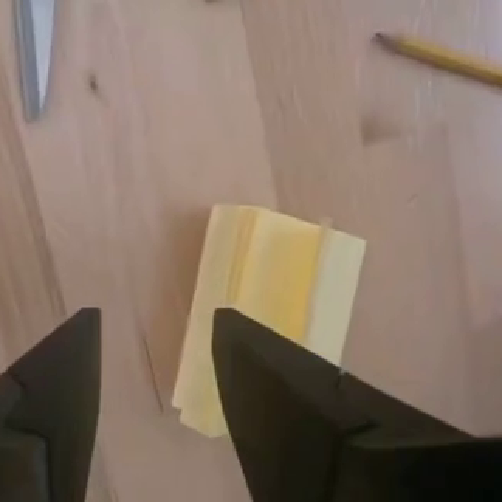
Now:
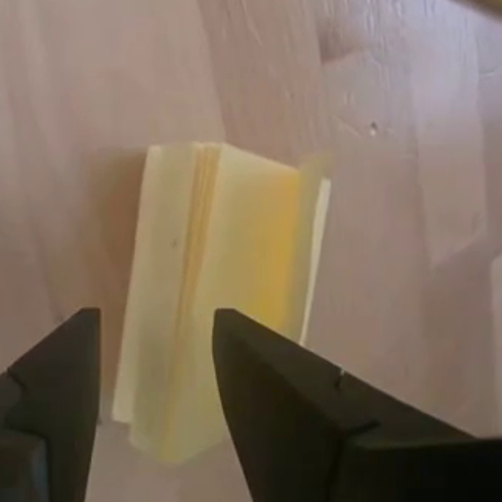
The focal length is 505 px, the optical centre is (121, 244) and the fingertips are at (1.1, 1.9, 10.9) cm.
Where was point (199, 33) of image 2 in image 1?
[259, 124]
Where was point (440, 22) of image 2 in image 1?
[485, 112]
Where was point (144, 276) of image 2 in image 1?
[205, 301]
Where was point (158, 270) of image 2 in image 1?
[215, 296]
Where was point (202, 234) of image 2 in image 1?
[240, 272]
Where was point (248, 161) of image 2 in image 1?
[281, 221]
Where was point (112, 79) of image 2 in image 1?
[192, 158]
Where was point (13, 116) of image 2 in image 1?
[119, 181]
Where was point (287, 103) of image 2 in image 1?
[331, 176]
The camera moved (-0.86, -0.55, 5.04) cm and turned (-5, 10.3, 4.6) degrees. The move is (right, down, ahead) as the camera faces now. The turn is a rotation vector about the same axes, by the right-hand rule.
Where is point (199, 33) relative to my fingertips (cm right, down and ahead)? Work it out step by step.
Match in image 1: (259, 124)
Lens distortion: small
Without the rotation = (259, 124) rotated by (5, -10.3, -4.6) degrees = (156, 74)
Parallax in x = 156 − 199 = -43 px
Pixels from centre = 156 − 121 = 35 px
Depth = (focal length × move right − pixels from centre × move ahead) ÷ parallax = (505 × (-0.86) − 35 × 5.04) ÷ (-43) = (-434.3 − 176.4) ÷ (-43) = -610.7 ÷ (-43) = 14.2 cm
Right of the camera = (x − centre x) × depth ÷ focal length = (199 − 121) × 14.2 ÷ 505 = 2.2 cm
Down from the camera = (y − centre y) × depth ÷ focal length = (33 − 244) × 14.2 ÷ 505 = -5.9 cm
From the fingertips = (right, down, depth) − fingertips = (2.2, -5.9, 14.2) − (1.1, 1.9, 10.9) = (1.1, -7.8, 3.3) cm
If I closed now, would that point be between the fingertips? no
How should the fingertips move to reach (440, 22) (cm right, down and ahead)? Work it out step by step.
Match in image 1: (485, 112)
Lens distortion: small
Without the rotation = (485, 112) rotated by (5, -10.3, -4.6) degrees = (357, 56)
Parallax in x = 357 − 440 = -83 px
Pixels from centre = 357 − 121 = 236 px
Depth = (focal length × move right − pixels from centre × move ahead) ÷ parallax = (505 × (-0.86) − 236 × 5.04) ÷ (-83) = (-434.3 − 1189.44) ÷ (-83) = -1623.74 ÷ (-83) = 19.6 cm
Right of the camera ≈ 12.6 cm
Down from the camera ≈ -8.7 cm
From the fingertips = (right, down, depth) − fingertips = (12.6, -8.7, 19.6) − (1.1, 1.9, 10.9) = (11.5, -10.6, 8.7) cm
If I closed now, would that point be between the fingertips? no
